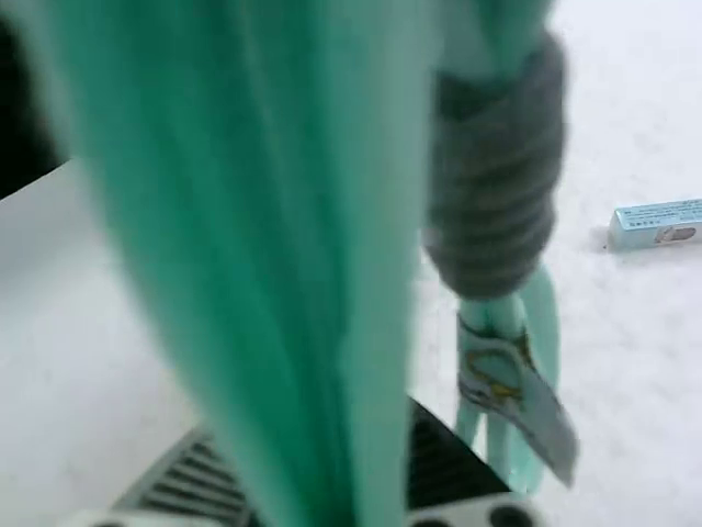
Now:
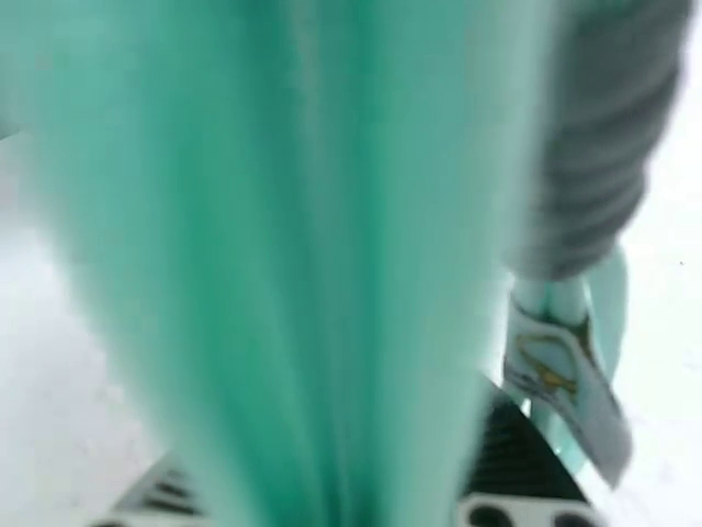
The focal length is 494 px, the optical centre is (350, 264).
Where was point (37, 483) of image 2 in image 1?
out of view
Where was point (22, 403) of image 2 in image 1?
out of view
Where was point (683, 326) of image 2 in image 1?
[611, 313]
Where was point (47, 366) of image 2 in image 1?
[4, 453]
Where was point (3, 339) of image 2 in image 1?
out of view
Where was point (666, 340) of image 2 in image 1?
[596, 330]
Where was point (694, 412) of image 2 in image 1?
[631, 396]
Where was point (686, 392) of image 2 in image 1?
[620, 378]
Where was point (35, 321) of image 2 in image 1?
out of view
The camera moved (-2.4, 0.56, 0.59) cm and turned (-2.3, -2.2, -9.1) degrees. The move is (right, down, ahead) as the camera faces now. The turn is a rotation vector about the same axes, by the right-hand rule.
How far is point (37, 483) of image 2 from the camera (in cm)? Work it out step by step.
Match in image 1: out of view, so can't triangulate
Estimated depth: about 22.9 cm
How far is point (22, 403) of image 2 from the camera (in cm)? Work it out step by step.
Match in image 1: out of view, so can't triangulate
Estimated depth: about 25.5 cm
